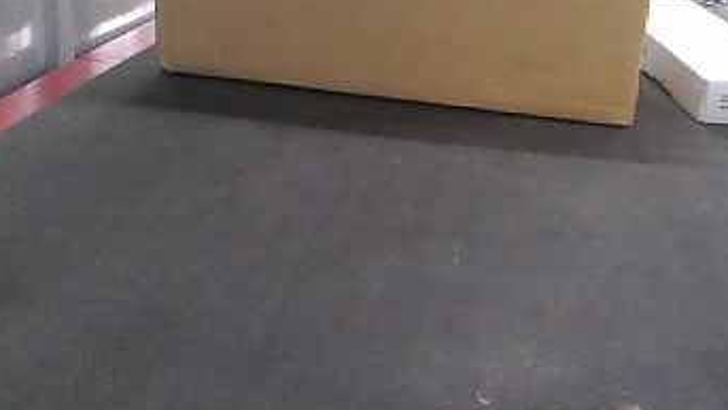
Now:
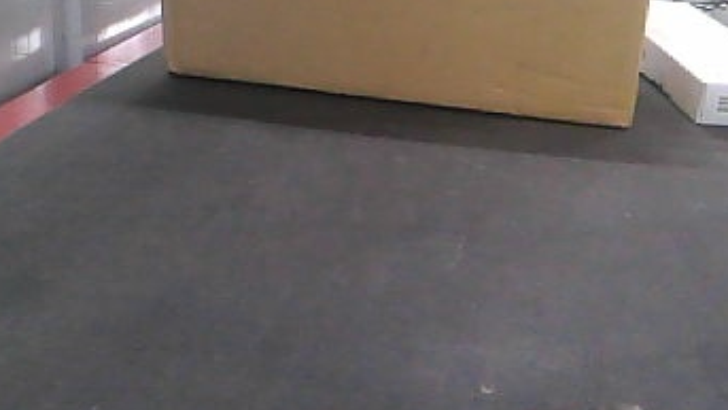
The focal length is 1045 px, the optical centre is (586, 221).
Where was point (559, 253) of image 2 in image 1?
[559, 257]
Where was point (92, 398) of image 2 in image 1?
out of view
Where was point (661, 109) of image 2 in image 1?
[662, 107]
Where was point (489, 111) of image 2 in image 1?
[487, 109]
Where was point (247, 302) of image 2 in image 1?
[237, 309]
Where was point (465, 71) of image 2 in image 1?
[463, 68]
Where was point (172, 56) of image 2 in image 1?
[166, 53]
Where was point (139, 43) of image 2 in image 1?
[132, 40]
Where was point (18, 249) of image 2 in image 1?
[2, 254]
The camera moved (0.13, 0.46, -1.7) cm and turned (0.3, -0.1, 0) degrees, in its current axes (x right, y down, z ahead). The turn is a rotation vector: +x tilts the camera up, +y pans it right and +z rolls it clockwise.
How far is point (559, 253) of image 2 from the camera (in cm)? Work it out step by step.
Match in image 1: (559, 257)
Lens distortion: small
Corrected for the turn = (559, 257) rotated by (-0.3, 0.1, 0) degrees = (561, 262)
Disparity in y = 262 - 253 = 9 px, too small to triangulate
Estimated depth ≈ 68.7 cm
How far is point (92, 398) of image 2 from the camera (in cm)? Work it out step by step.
Match in image 1: out of view, so can't triangulate
Estimated depth ≈ 45.7 cm
